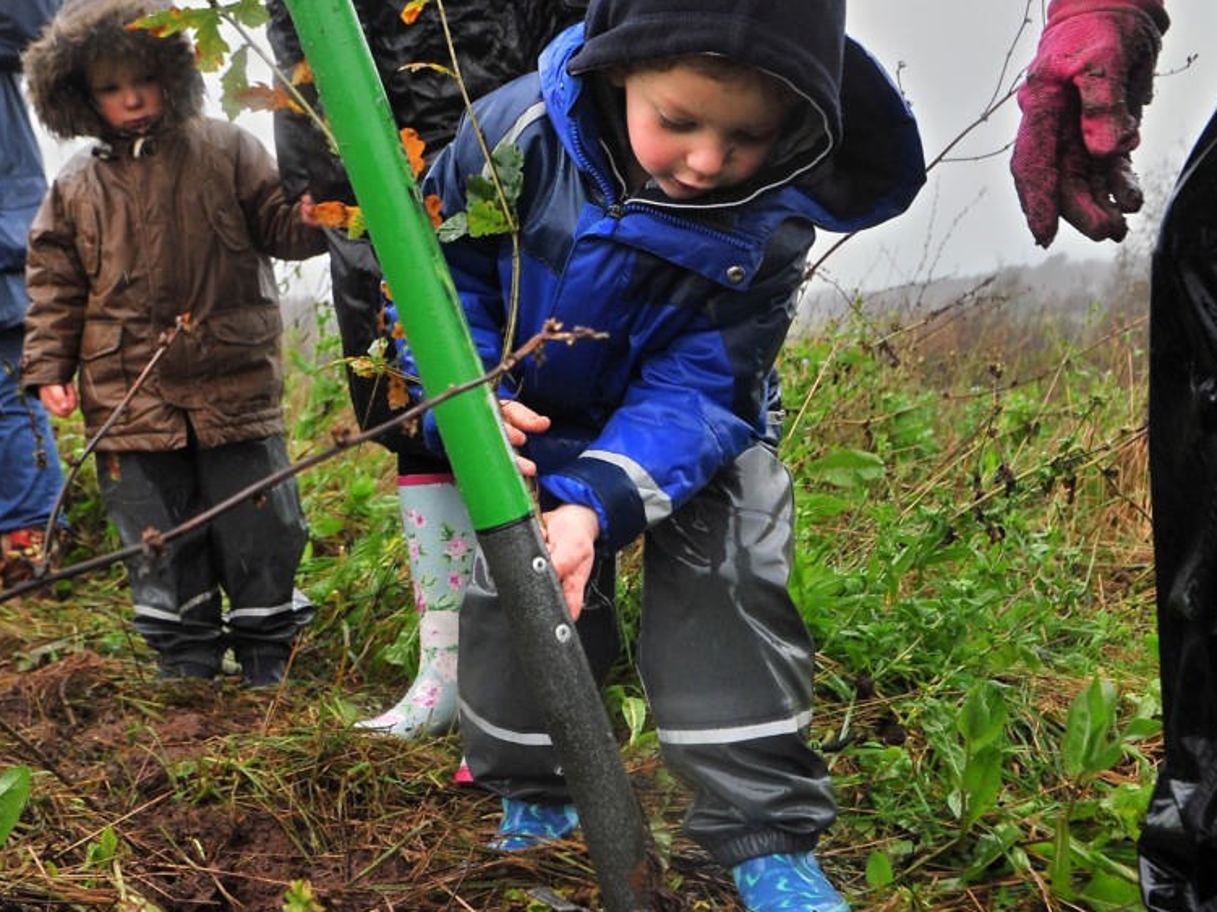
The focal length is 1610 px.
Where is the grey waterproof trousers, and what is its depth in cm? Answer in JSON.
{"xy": [681, 668], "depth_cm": 134.2}
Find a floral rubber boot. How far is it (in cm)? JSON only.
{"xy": [433, 601], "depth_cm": 173.7}
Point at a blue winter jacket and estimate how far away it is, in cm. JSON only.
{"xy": [655, 287], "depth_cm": 135.0}
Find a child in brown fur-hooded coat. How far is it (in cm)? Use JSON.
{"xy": [174, 287], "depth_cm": 204.1}
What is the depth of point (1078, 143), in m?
1.210
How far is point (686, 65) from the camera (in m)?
1.272
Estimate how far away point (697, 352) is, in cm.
135.3
